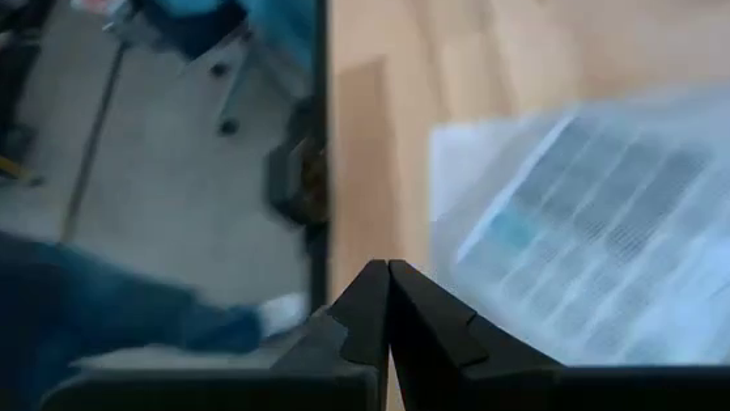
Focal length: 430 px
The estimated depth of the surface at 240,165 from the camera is 1.74 metres.
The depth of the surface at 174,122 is 2.04 metres.
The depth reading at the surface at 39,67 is 2.98 metres.
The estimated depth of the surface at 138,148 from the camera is 2.08 metres.
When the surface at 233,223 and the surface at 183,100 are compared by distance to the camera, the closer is the surface at 233,223.
